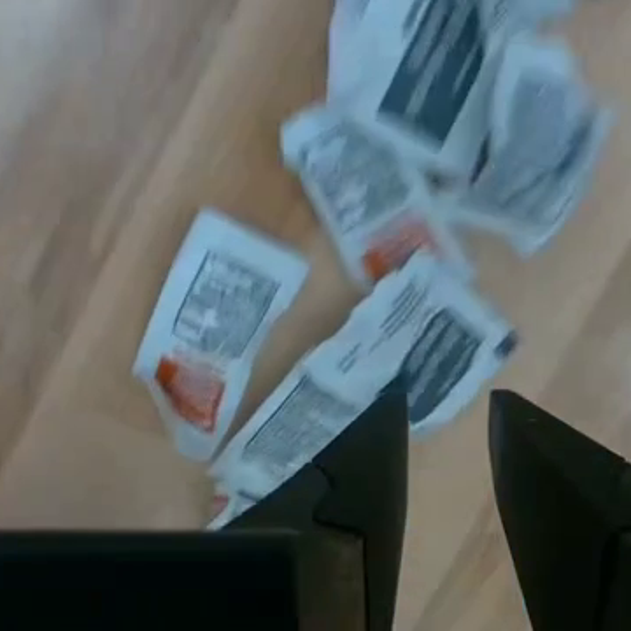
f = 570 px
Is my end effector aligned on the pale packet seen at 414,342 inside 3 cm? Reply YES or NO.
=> YES
